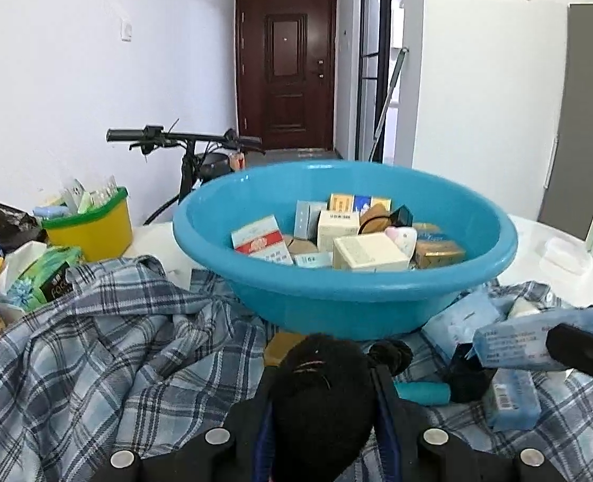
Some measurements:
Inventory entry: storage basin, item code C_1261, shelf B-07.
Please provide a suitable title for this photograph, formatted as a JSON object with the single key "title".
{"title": "Blue Basin of Small Boxes on a Plaid Cloth"}
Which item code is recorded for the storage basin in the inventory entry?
C_1261
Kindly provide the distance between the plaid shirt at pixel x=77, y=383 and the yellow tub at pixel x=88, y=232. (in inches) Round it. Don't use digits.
Ten inches.
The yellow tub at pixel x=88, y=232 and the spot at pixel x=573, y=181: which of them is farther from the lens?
The spot at pixel x=573, y=181.
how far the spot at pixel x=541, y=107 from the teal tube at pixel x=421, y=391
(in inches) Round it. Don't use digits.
Seventy-six inches.
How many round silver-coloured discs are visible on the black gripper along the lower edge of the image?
Four discs.
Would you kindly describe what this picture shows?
A gripper's black jaws are seen around a dark, fuzzy object in front of a large blue basin holding small boxes, with plaid fabric beneath and a bicycle and a dark brown door in the background.
